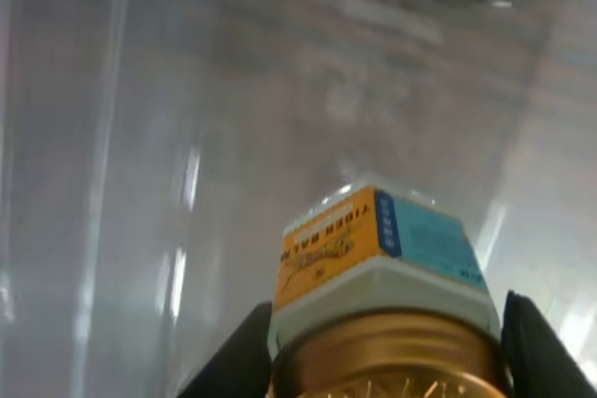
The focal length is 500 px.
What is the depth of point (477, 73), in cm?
17.5
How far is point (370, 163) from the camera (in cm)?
18.4
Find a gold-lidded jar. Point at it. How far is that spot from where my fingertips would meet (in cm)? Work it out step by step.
Where the fingertips would meet: at (359, 331), depth ≈ 9.5 cm
Gold-lidded jar: at (390, 366), depth ≈ 6.7 cm
Ahead = object depth - fingertip depth = 6.7 - 9.5 = -2.8 cm
Right of the fingertips ≈ 0.4 cm
Down from the fingertips ≈ -0.6 cm
Straight-line distance = √(ahead² + right² + down²) = √((-2.8)² + 0.4² + (-0.6)²) = 2.9 cm
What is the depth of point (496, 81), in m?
0.18
